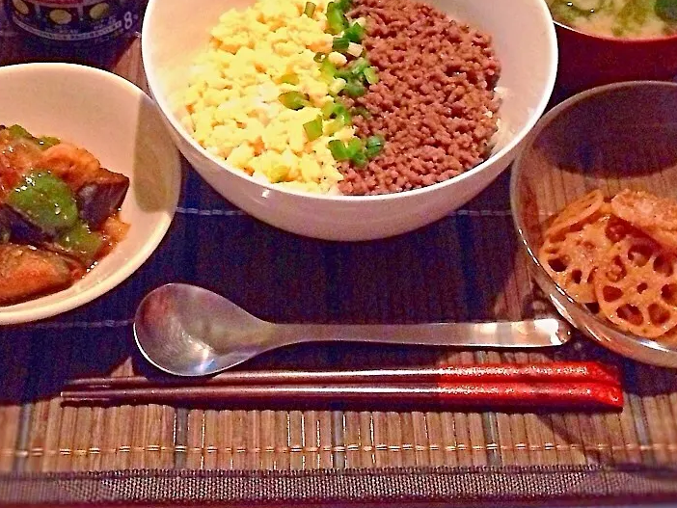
Along its longest axis, the chopstick pair measures 0.207 m.
The chopstick pair is approximately 0.014 m in width.
The metal spoon sits 0.492 m from the camera.
The span of the metal spoon along its longest direction is 0.165 m.
The chopstick pair lies at roughly 0.484 m from the camera.
